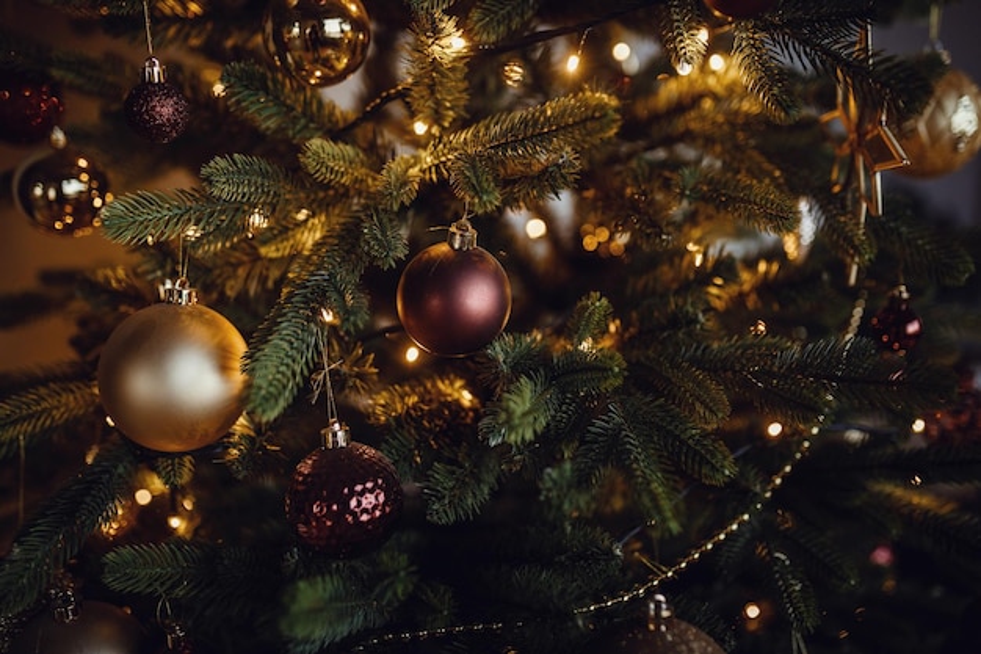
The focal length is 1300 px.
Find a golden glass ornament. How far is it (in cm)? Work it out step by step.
Position in the image: (173, 375)
Opposite edges: (157, 450), (191, 289)
Apparent size = √((191 − 157)² + (450 − 289)²) = 165 px
Physical size ≈ 8.8 cm
Depth = focal length × physical size / apparent size = 1300 × 8.8 / 165 = 69.3 cm
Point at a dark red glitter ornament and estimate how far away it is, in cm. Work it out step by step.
Position in the image: (343, 497)
Opposite edges: (343, 425), (343, 557)
Apparent size = 557 − 425 = 132 px
Physical size ≈ 6.7 cm
Depth = focal length × physical size / apparent size = 1300 × 6.7 / 132 = 66.0 cm
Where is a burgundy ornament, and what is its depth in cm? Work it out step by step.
Position in the image: (453, 295)
Opposite edges: (442, 355), (467, 221)
Apparent size = √((467 − 442)² + (355 − 221)²) = 136 px
Physical size ≈ 7.2 cm
Depth = focal length × physical size / apparent size = 1300 × 7.2 / 136 = 68.8 cm
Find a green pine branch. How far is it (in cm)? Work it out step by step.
Position in the image: (279, 104)
Opposite edges: (221, 79), (339, 129)
Apparent size = √((339 − 221)² + (129 − 79)²) = 128 px
Physical size ≈ 7.2 cm
Depth = focal length × physical size / apparent size = 1300 × 7.2 / 128 = 73.1 cm
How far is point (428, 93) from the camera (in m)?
0.72
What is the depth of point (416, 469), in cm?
73.7
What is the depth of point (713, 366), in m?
0.72
